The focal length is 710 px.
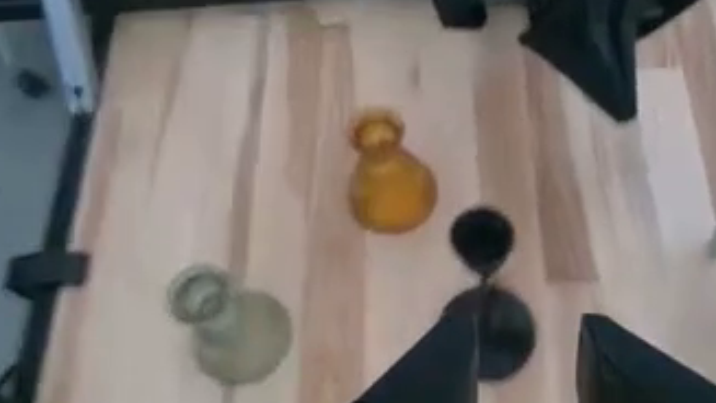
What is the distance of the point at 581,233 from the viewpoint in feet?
1.598

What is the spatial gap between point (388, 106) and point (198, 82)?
15.6 cm

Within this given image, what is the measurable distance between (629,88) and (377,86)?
0.761ft

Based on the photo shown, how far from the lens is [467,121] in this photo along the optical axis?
540mm

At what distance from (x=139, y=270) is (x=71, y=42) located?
19.5cm

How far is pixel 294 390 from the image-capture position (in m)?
0.474

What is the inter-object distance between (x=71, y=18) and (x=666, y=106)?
46.6 centimetres

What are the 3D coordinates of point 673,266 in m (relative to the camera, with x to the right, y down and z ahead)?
(0.218, 0.045, 0.466)

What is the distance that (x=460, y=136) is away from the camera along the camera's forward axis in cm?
53.5

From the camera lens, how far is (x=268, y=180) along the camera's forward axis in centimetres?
54.5

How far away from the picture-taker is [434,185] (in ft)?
1.700

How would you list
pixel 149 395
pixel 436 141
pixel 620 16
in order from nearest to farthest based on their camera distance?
pixel 620 16 < pixel 149 395 < pixel 436 141

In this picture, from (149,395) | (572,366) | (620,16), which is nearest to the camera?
(620,16)

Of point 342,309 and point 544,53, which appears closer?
point 544,53

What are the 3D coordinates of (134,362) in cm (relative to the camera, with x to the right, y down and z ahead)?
(-14.8, 10.9, 50.0)

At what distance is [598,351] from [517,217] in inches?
16.67

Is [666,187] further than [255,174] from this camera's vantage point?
No

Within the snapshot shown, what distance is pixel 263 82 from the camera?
1.915 feet

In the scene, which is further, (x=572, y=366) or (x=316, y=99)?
(x=316, y=99)

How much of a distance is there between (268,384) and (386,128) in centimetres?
18.5

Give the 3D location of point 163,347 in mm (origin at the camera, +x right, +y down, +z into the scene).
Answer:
(-129, 99, 502)

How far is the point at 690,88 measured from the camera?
0.521 metres

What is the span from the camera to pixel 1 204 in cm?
59.1
